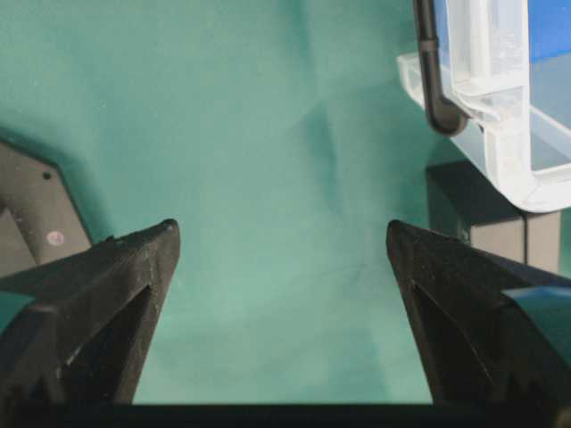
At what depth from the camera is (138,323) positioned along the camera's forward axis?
138mm

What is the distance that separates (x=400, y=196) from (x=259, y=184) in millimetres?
105

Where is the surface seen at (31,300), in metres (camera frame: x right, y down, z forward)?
(-0.043, 0.016, 0.099)

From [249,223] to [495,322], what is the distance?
330 millimetres

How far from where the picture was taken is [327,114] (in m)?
0.39

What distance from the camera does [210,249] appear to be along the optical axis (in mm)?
426

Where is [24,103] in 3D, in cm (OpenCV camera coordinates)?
(-16.3, -6.9, 36.6)

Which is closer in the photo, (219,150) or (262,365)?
(219,150)

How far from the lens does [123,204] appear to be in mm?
404

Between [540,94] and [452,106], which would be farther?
[540,94]

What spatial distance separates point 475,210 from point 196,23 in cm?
20.8

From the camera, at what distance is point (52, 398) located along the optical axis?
0.09 metres

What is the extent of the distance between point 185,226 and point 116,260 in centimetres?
29.5

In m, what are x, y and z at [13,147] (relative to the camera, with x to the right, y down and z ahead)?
(-0.168, -0.040, 0.362)

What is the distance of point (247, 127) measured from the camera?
1.264 ft

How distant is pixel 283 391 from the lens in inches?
19.67

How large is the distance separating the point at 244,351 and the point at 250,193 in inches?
5.77

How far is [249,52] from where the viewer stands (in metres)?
0.36

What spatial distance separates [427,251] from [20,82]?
31.9 centimetres

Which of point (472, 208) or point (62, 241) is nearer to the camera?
point (472, 208)

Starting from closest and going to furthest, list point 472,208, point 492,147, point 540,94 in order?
point 492,147 → point 540,94 → point 472,208

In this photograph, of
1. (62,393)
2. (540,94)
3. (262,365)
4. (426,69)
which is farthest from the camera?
(262,365)

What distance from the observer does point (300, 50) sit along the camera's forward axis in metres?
0.36
